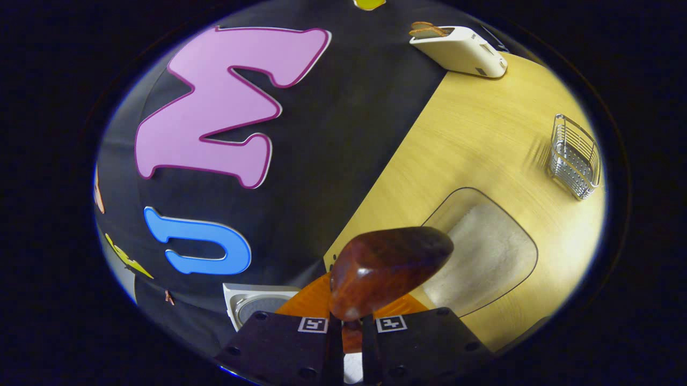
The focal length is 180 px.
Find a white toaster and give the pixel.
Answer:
[461, 50]

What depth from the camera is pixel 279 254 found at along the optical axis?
494 millimetres

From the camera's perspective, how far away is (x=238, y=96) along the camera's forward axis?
194 millimetres

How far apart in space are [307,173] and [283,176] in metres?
0.05

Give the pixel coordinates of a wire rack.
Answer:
(575, 155)

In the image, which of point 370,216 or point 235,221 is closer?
point 235,221

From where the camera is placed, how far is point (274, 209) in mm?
386

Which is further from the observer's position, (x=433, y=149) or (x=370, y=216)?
(x=370, y=216)

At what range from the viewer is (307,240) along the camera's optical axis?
0.52 meters

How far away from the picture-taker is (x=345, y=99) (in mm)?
296

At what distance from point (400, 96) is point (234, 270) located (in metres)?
0.72

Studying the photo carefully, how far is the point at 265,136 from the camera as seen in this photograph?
0.27 meters

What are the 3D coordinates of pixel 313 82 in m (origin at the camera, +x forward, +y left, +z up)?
(0.242, 0.056, 0.237)

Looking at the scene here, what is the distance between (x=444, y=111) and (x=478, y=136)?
14.1cm

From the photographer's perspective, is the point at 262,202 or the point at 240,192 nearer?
the point at 240,192

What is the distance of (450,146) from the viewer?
0.34 meters

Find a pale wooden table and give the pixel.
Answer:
[483,123]

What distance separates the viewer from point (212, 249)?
1.116ft

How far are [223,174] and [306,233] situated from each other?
1.032 feet

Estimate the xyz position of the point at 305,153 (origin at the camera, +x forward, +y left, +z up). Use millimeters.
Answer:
(335, 80, 105)

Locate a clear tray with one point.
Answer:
[483,257]
